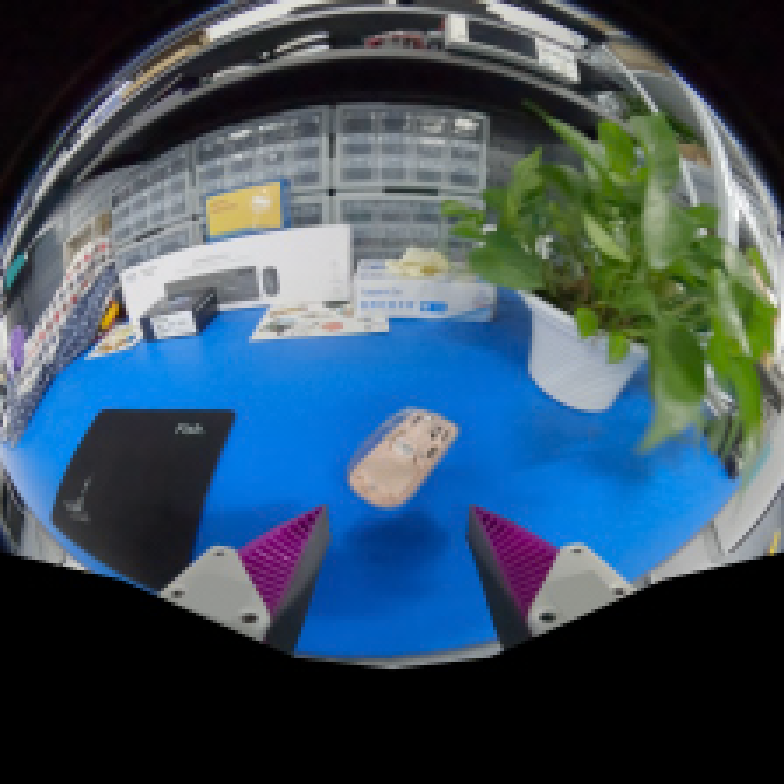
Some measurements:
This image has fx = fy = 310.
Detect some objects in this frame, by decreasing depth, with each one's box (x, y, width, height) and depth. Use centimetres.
clear plastic drawer organizer: [332, 192, 144, 70]; 51.5 cm
sticker sheet: [252, 301, 136, 42]; 48.3 cm
blue and white box: [354, 259, 143, 63]; 45.5 cm
small black box: [140, 287, 77, 56]; 41.9 cm
clear plastic drawer organizer: [332, 105, 158, 87]; 41.0 cm
yellow box: [206, 182, 84, 56]; 40.8 cm
beige computer mouse: [350, 410, 108, 98]; 25.0 cm

